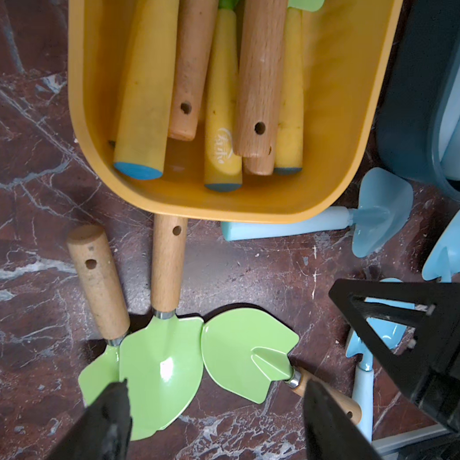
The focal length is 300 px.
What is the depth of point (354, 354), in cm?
31.9
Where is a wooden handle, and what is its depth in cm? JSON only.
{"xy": [87, 243], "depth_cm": 17.7}
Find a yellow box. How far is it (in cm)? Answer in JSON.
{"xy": [350, 29], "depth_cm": 19.1}
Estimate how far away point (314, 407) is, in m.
0.083
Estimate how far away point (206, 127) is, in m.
0.190
